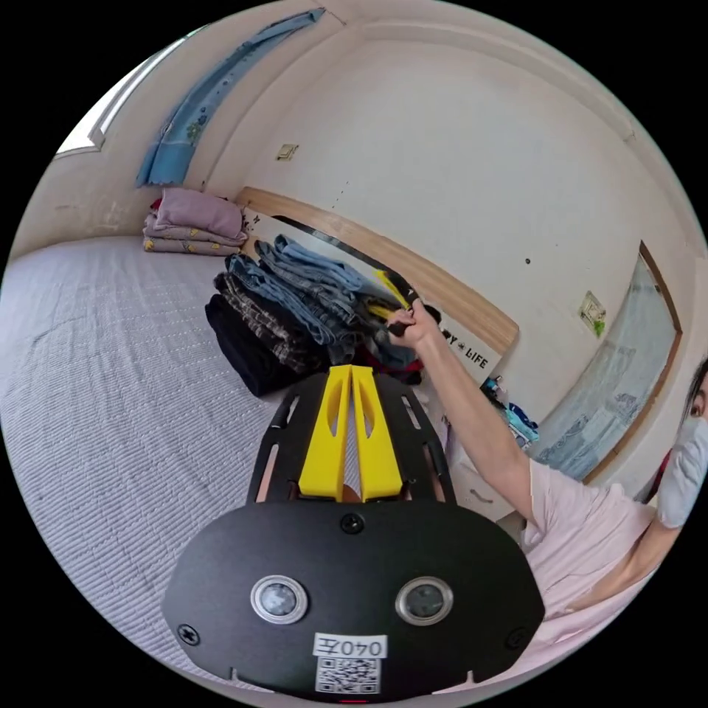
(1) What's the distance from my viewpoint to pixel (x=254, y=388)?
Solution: 42.3 centimeters
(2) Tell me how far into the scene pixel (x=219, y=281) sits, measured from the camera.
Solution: 46.9 centimeters
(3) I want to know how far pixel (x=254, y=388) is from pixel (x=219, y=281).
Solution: 31.8 centimeters
